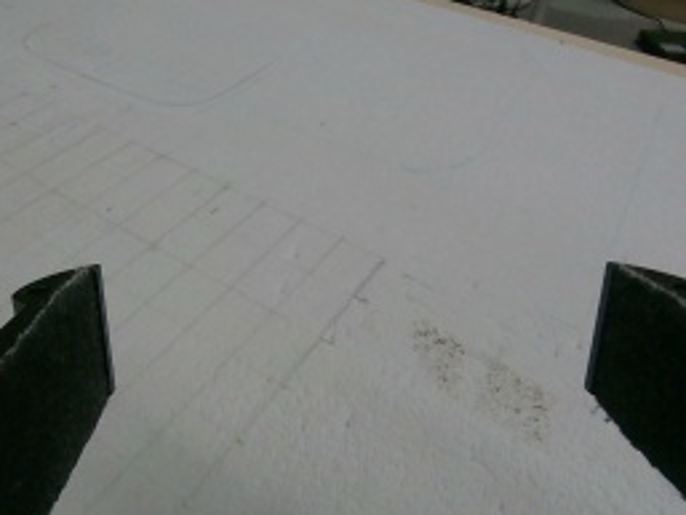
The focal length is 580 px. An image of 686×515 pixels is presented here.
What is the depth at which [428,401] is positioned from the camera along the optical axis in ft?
0.612

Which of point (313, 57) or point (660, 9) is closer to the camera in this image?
point (313, 57)

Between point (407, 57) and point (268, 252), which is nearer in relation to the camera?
point (268, 252)

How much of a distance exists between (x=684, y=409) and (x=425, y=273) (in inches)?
5.78

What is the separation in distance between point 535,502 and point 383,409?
0.049 m

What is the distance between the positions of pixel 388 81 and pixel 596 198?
0.133 metres

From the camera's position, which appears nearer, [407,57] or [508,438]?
[508,438]

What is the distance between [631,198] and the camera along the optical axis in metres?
0.280

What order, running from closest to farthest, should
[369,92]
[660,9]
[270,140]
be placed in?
1. [270,140]
2. [369,92]
3. [660,9]

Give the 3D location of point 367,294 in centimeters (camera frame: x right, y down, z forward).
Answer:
(0.8, 1.4, 21.7)

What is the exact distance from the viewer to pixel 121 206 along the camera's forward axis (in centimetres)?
23.7

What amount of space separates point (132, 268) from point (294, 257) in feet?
0.204

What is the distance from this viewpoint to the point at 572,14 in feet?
7.426

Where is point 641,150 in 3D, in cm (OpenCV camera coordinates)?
(15.1, -5.4, 31.2)

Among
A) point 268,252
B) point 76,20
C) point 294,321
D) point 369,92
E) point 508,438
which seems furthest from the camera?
point 76,20

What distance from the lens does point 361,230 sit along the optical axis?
0.796 feet

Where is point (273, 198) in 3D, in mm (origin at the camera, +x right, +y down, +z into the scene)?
(-31, -25, 252)

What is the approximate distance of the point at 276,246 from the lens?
0.231 metres

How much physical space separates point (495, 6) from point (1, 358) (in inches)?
88.05

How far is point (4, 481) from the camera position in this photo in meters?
0.063

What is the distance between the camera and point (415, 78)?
347mm

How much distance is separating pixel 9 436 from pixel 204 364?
0.401ft

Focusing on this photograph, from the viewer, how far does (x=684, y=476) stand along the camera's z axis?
83mm
